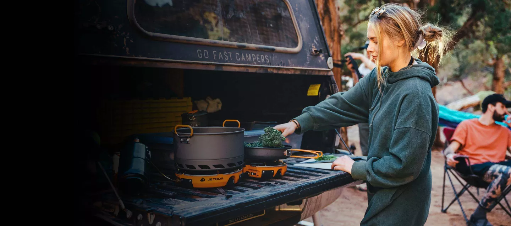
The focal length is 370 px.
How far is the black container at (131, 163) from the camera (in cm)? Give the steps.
Endpoints: (134, 138), (134, 194)
Physical size ~ 28.3 cm
Size in the image = 194 - 138 = 56 px
Depth = focal length * physical size / size in the image = 370 * 28.3 / 56 = 187.0 cm
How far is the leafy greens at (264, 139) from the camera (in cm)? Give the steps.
Endpoints: (244, 142), (283, 142)
Physical size ~ 23.0 cm
Size in the image = 283 - 244 = 39 px
Depth = focal length * physical size / size in the image = 370 * 23.0 / 39 = 218.2 cm
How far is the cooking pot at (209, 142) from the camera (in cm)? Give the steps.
Endpoints: (174, 145), (244, 145)
Physical size ~ 36.0 cm
Size in the image = 244 - 174 = 70 px
Depth = focal length * physical size / size in the image = 370 * 36.0 / 70 = 190.3 cm
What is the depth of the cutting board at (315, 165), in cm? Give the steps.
Endpoints: (293, 165), (331, 165)
Physical size ~ 25.2 cm
Size in the image = 331 - 293 = 38 px
Depth = focal length * physical size / size in the image = 370 * 25.2 / 38 = 245.4 cm
